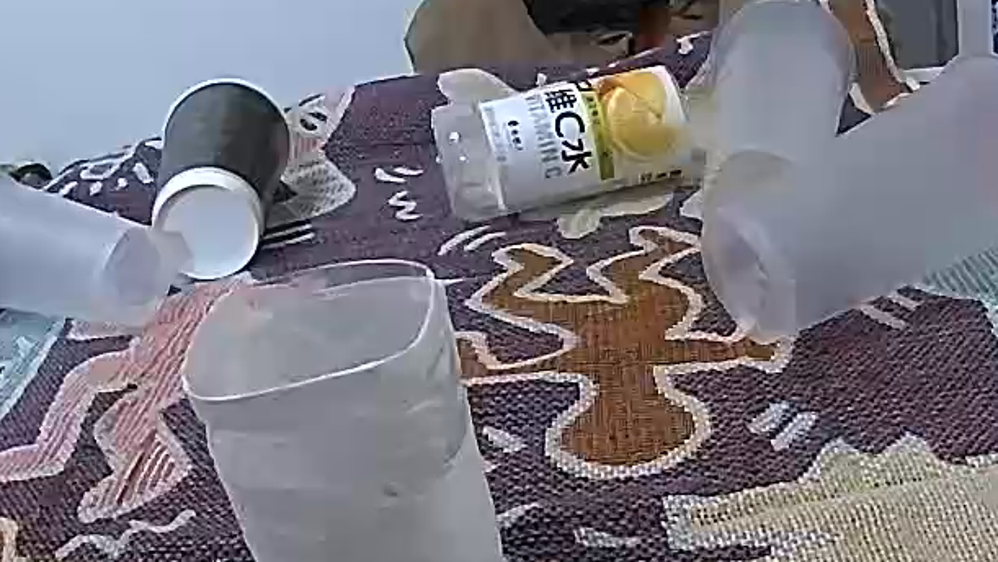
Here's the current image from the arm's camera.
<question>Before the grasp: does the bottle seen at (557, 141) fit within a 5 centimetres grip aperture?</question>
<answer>no</answer>
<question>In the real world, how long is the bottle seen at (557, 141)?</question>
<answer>13.2 centimetres</answer>
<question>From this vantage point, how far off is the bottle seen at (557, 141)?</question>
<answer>51.3 centimetres</answer>
